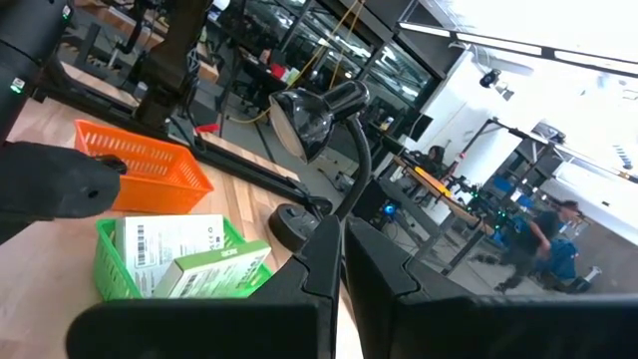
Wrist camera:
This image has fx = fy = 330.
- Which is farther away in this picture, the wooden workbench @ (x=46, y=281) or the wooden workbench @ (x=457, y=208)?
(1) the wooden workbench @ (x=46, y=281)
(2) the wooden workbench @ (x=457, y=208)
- 2
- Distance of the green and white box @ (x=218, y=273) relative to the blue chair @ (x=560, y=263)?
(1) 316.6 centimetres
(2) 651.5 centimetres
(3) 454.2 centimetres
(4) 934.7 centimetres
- 3
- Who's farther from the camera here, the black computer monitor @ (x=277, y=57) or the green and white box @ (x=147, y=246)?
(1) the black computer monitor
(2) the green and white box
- 1
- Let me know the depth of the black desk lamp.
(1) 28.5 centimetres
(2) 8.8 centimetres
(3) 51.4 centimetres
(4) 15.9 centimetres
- 3
